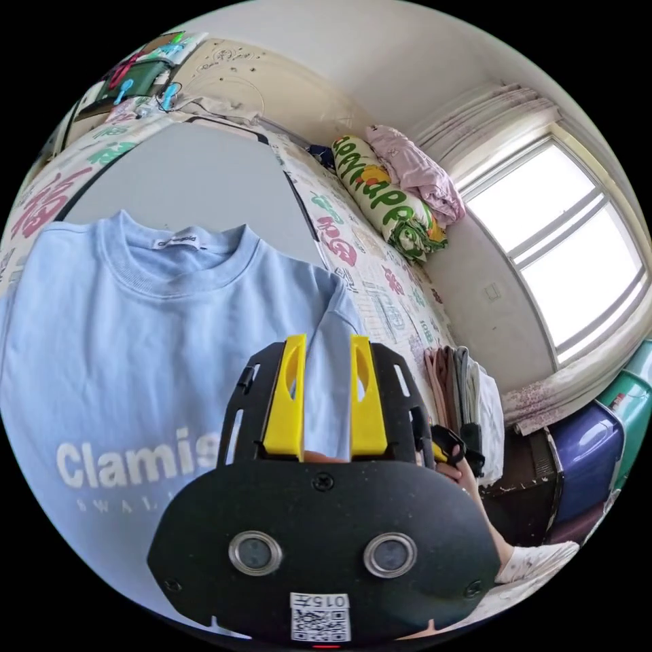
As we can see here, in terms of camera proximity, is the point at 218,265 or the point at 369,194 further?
the point at 369,194

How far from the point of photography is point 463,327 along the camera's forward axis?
126.3 cm

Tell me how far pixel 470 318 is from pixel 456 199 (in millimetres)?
889

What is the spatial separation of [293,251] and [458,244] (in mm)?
1517

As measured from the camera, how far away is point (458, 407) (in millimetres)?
494

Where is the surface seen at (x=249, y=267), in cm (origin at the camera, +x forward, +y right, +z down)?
(26.7, -11.9, -9.9)

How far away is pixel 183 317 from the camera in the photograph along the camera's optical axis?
0.579 feet

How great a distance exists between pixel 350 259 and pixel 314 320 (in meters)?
0.353

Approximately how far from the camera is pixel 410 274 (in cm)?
114.3

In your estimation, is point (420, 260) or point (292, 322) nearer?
point (292, 322)

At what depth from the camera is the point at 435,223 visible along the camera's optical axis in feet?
3.688

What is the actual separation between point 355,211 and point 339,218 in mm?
392

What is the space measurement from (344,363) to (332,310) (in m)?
0.097

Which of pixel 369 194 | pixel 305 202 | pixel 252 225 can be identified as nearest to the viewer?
pixel 252 225

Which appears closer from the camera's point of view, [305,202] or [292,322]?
[292,322]

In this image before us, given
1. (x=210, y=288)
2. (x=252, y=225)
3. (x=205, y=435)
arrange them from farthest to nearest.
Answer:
(x=252, y=225) > (x=210, y=288) > (x=205, y=435)

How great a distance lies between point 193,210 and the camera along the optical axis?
0.251 m

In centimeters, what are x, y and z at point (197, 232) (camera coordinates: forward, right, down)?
(21.7, -19.0, -14.5)

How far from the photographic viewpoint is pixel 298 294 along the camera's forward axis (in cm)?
31.3

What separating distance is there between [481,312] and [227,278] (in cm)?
159.3

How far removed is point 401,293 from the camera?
0.783 meters

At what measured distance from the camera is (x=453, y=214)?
1078mm

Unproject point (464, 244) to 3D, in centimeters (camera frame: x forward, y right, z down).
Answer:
(119.5, 109.0, -70.3)
